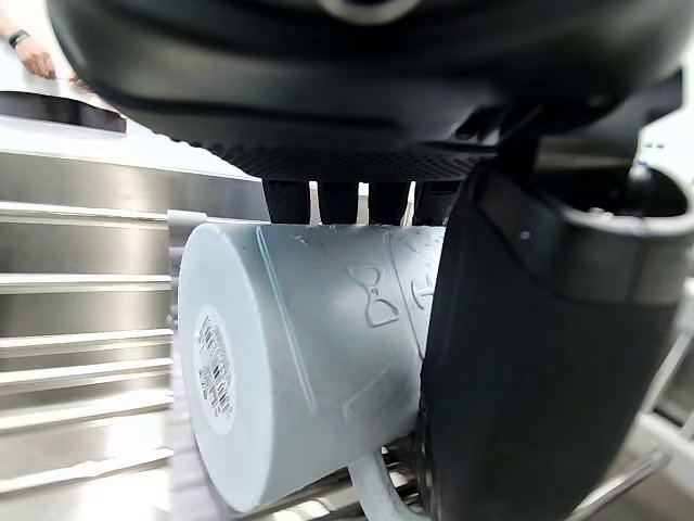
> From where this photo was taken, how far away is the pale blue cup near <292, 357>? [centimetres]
6.5 cm
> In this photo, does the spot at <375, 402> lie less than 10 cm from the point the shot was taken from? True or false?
true
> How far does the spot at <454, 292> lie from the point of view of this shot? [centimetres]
5.9 cm
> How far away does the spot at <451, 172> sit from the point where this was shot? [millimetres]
70 mm
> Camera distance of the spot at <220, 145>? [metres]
0.063 m
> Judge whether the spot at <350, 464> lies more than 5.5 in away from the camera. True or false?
false
